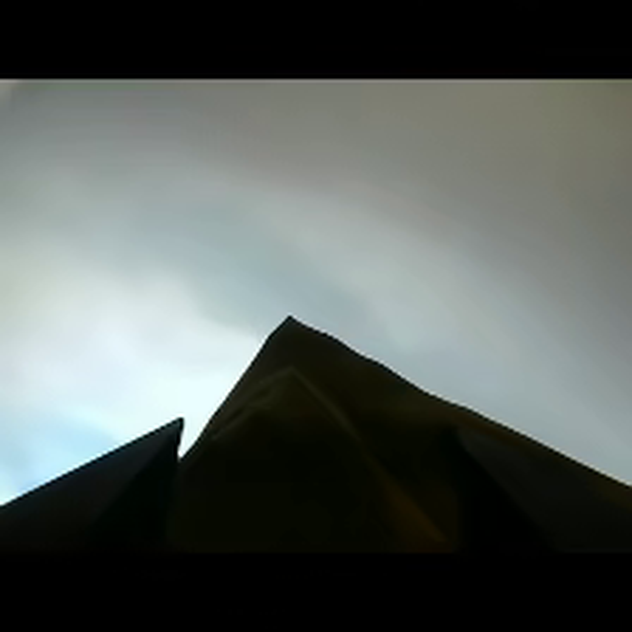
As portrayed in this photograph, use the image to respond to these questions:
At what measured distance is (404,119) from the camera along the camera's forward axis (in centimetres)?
35.0

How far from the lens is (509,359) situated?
0.342 m

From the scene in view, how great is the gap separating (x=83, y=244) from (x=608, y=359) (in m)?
0.276

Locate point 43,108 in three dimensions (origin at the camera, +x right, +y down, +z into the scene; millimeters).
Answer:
(-146, -129, 395)

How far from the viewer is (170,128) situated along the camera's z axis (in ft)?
1.286

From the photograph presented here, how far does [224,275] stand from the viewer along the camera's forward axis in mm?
356

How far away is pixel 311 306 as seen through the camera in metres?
0.350

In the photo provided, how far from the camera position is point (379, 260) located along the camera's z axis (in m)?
0.360

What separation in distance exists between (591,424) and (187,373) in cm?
19.8

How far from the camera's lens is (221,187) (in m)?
0.376

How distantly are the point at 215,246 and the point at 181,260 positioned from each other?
0.064 feet

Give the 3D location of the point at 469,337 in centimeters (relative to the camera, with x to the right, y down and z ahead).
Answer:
(8.9, 0.4, 34.6)

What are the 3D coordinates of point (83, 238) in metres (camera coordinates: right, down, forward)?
(-0.113, -0.048, 0.362)

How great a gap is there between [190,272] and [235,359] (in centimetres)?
5.5

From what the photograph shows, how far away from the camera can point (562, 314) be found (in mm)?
345

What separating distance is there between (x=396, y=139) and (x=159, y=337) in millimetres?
159

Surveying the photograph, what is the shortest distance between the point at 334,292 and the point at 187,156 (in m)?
0.117

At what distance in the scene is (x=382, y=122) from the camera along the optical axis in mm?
353
